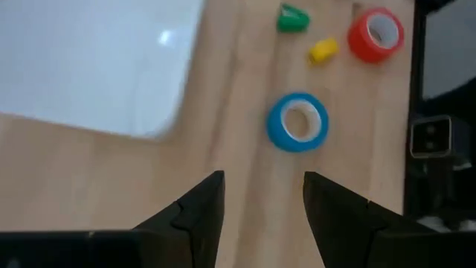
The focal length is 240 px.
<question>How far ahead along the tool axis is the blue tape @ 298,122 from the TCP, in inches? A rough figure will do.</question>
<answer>~7 in</answer>
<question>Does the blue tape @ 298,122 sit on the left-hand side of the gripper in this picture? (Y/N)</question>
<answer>N</answer>
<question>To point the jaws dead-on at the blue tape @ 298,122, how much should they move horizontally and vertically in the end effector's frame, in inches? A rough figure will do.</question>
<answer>right by 2 in and down by 1 in</answer>
